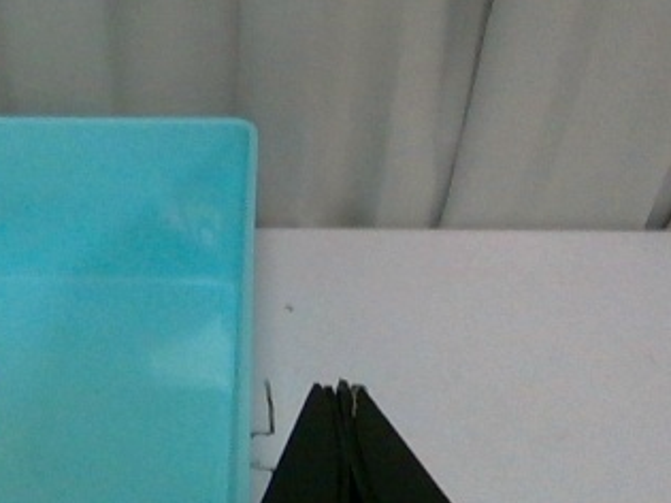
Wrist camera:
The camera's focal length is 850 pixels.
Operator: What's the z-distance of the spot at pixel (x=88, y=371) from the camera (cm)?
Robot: It's roughly 41.9 centimeters from the lens.
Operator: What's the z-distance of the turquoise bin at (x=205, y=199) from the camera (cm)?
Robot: It's roughly 44.5 centimeters from the lens.
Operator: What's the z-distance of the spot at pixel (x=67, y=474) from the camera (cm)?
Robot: It's roughly 36.7 centimeters from the lens.
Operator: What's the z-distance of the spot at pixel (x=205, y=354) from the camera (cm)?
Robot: It's roughly 43.5 centimeters from the lens.
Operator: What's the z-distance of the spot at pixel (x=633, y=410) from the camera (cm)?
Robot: It's roughly 44.3 centimeters from the lens.
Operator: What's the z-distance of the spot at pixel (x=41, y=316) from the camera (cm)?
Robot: It's roughly 44.7 centimeters from the lens.
